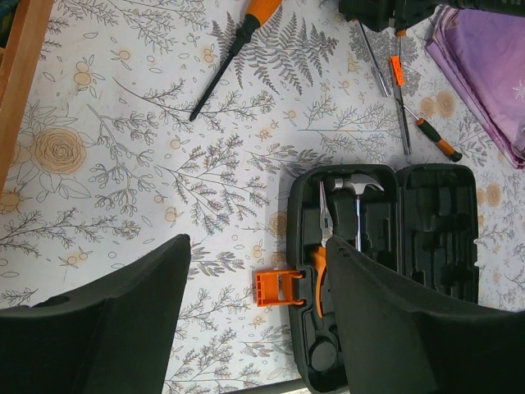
To come at the handle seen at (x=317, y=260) from its side facing away from the gripper, should you approach it from its right or left, in the camera's view? right
To slide the case seen at (x=418, y=223) to the nearest side edge of the photo, which way should it move, left or right? right
